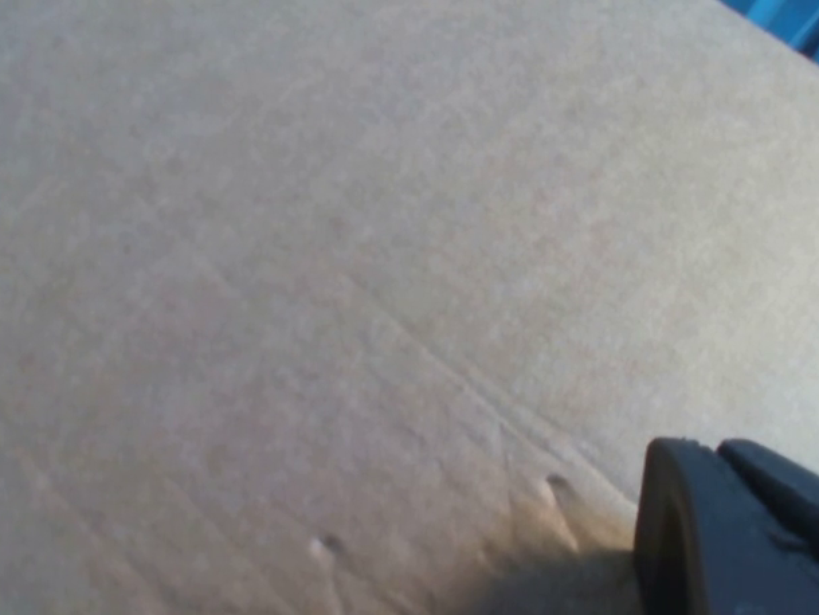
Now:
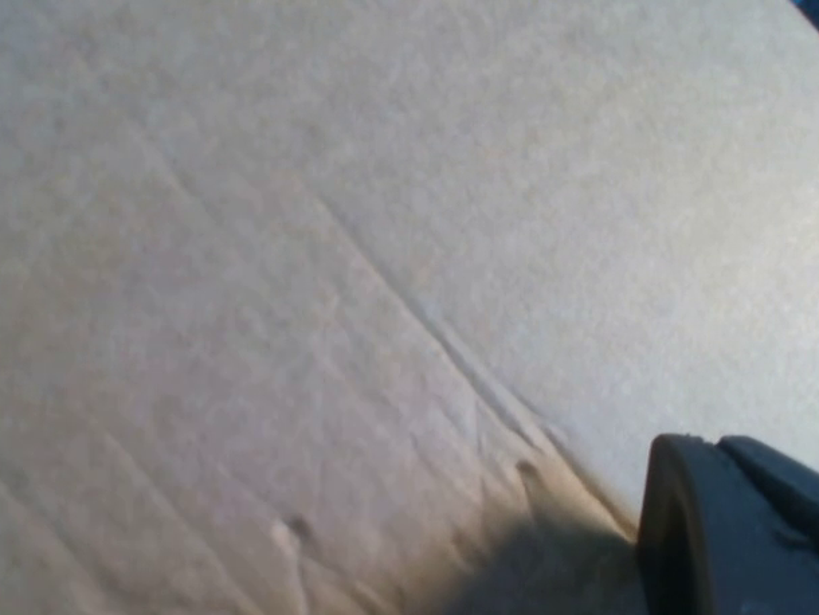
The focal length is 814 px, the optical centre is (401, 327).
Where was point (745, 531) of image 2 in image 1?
on the gripper
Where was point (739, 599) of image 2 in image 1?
on the gripper
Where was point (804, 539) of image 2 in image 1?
on the gripper
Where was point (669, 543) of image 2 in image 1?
on the gripper
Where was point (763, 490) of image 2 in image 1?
on the gripper
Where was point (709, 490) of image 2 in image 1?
on the gripper
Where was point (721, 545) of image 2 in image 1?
on the gripper
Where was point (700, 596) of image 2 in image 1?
on the gripper
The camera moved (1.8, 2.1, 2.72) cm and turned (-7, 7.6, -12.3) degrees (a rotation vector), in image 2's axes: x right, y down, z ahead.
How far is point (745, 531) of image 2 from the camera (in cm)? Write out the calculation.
Same point in image 1: it moves with the camera, so can't triangulate
Estimated depth ~ 8.8 cm
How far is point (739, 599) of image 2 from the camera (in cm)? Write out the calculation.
Same point in image 1: it moves with the camera, so can't triangulate
Estimated depth ~ 7.5 cm
